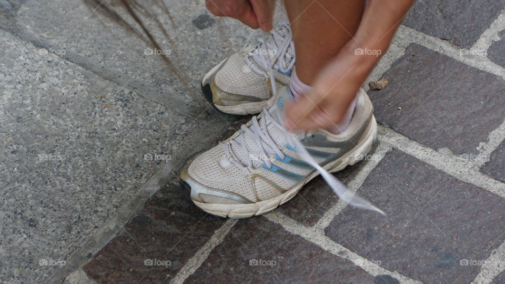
How long is the white sneaker @ 272,161 in reality, in centimetres? Format: JSON
Answer:
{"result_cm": 24.6}
Give your best guess for how wide the white sneaker @ 272,161 is. In centimetres, please. Format: JSON
Answer:
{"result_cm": 11.1}
Where along the depth axis is the sneaker sole @ 293,190, counting from the camera, in centimetres? Format: JSON
Answer:
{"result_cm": 91.6}
